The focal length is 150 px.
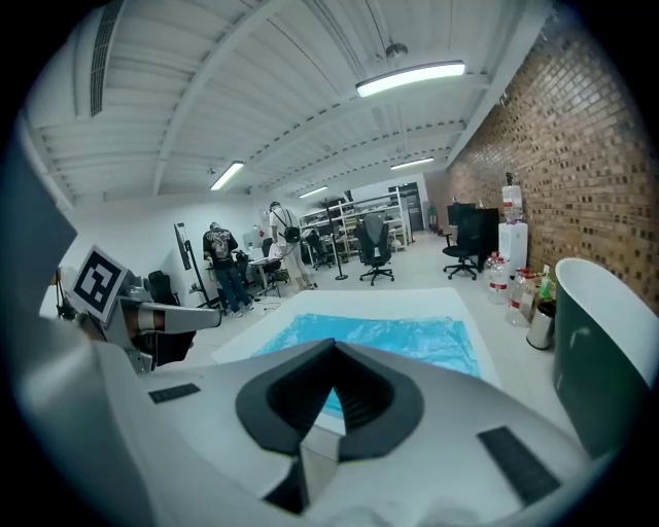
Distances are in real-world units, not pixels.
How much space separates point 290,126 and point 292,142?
27.0 cm

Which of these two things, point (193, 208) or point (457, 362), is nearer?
point (457, 362)

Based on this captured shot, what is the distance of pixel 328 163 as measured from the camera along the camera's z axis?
3.42 m

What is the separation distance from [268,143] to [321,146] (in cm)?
111.6

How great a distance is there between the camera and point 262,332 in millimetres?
529

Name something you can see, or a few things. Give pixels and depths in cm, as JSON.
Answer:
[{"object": "bag", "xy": [396, 337], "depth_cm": 38.7}]

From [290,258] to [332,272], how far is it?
1.41m

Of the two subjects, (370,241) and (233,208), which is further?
(233,208)

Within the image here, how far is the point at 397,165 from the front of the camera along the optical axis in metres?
3.47

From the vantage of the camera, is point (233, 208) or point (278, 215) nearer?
point (278, 215)

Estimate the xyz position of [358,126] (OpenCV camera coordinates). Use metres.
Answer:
(0.486, -2.400, 2.208)

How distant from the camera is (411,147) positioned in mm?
3099

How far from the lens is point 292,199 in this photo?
17.055 feet

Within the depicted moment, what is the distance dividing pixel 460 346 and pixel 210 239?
9.415 feet

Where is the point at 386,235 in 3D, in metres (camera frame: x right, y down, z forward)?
(0.873, -0.407, 2.350)

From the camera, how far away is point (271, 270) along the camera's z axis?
3.48m

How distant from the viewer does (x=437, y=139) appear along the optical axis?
2.60 meters

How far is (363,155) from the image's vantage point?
11.419ft
